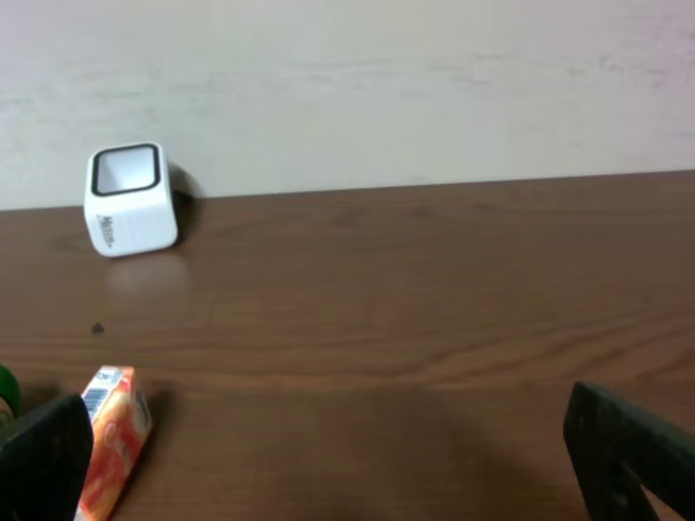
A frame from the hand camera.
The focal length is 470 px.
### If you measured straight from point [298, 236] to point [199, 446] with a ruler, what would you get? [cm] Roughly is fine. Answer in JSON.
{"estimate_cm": 26}

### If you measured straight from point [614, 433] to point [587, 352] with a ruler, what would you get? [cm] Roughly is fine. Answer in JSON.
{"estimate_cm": 28}

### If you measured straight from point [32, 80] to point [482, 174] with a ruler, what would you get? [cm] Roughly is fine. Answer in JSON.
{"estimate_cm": 54}

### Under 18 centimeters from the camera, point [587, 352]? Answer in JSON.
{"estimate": false}

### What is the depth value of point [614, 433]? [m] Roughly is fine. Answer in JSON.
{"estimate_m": 0.09}

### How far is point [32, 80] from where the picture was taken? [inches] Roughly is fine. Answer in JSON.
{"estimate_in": 20}

